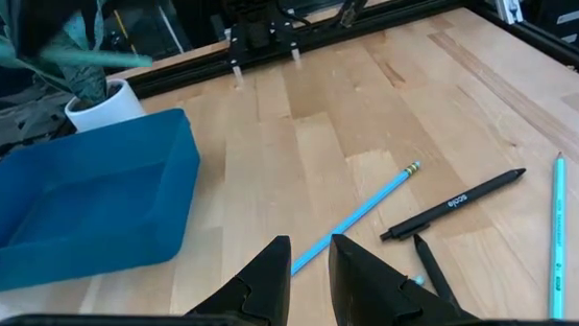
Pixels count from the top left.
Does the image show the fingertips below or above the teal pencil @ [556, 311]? above
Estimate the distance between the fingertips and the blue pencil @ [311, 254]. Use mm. 189 millimetres
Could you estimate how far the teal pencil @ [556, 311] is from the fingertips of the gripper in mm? 208 millimetres
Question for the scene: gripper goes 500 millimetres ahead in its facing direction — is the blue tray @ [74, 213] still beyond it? nope
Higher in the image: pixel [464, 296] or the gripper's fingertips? the gripper's fingertips
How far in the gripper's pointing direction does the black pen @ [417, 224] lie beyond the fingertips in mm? 162 millimetres
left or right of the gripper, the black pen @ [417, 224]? right
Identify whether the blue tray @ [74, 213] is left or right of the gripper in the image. left
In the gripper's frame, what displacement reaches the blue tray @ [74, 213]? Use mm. 272 millimetres to the left, 116 millimetres down, 292 millimetres forward
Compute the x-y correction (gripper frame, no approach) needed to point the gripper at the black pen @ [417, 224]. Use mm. 105 millimetres to the right, 68 millimetres down
